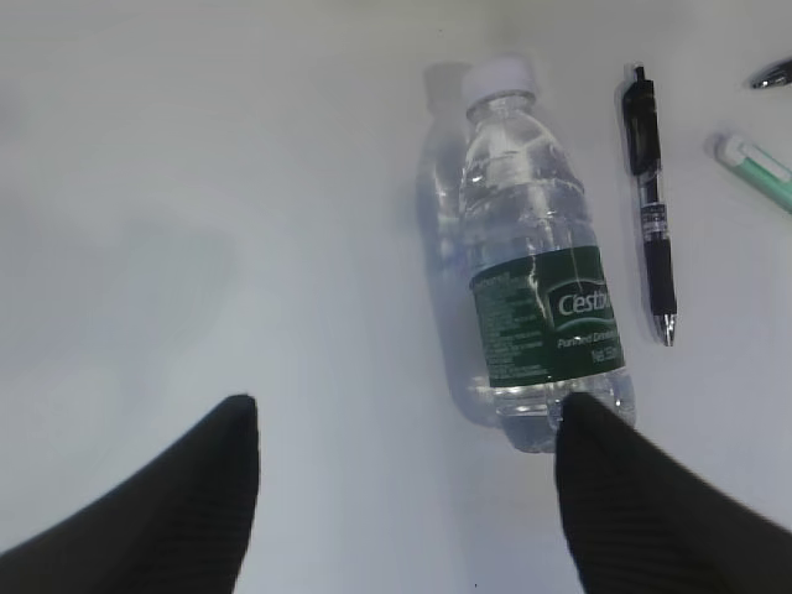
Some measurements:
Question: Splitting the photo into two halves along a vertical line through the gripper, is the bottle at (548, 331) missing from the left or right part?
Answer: left

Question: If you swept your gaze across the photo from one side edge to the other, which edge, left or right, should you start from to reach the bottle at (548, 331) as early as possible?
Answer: right

